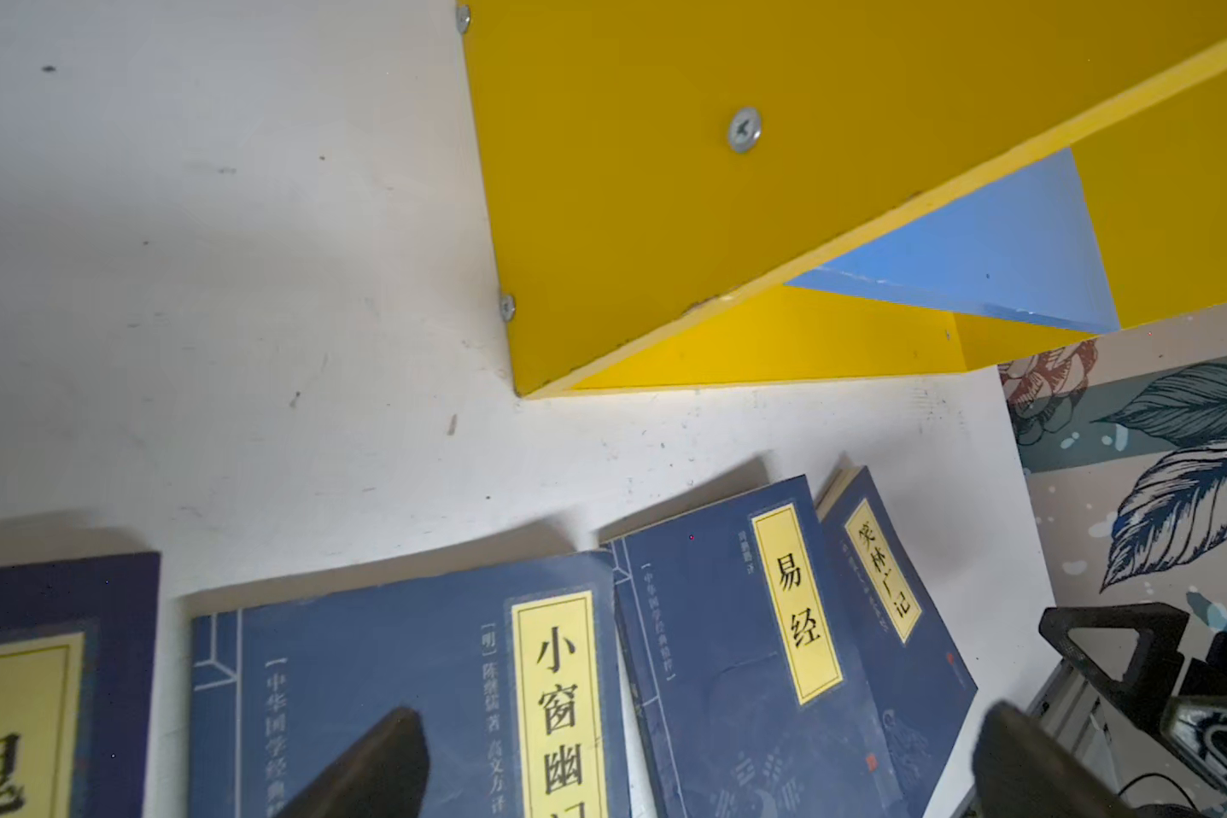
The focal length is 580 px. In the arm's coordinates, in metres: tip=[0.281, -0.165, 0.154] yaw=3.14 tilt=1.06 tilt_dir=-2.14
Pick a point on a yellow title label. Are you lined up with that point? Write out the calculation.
Yellow title label: at (795, 593)
Going straight down, the gripper lands at: (403, 690)
Error right in the image ~ 0.194 m
Error up in the image ~ 0.033 m
Image right, in the arm's axes = (cos(yaw), sin(yaw)) = (cos(3.14), sin(3.14)) = (-1.000, 0.002)
Image up, in the arm's axes = (-sin(yaw), cos(yaw)) = (-0.002, -1.000)
Move = error right * image right + error up * image up = 0.194 * (-1.000, 0.002) + 0.033 * (-0.002, -1.000) = (-0.194, -0.033) m
New position = tip + move = (0.281, -0.165) + (-0.194, -0.033) = (0.087, -0.198) m
Length of the move = sqrt((-0.194)**2 + (-0.033)**2) = 0.197 m
Lined up (within 0.02 m)? 0.197 >= 0.02, so no
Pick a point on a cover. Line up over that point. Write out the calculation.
Cover: at (772, 774)
Going straight down, the gripper lands at: (403, 690)
Error right in the image ~ 0.178 m
Error up in the image ~ -0.046 m
Image right, in the arm's axes = (cos(yaw), sin(yaw)) = (cos(3.14), sin(3.14)) = (-1.000, 0.002)
Image up, in the arm's axes = (-sin(yaw), cos(yaw)) = (-0.002, -1.000)
Move = error right * image right + error up * image up = 0.178 * (-1.000, 0.002) + (-0.046) * (-0.002, -1.000) = (-0.178, 0.046) m
New position = tip + move = (0.281, -0.165) + (-0.178, 0.046) = (0.103, -0.119) m
Length of the move = sqrt((-0.178)**2 + 0.046**2) = 0.184 m
Already lined up (within 0.02 m)? 0.184 >= 0.02, so no
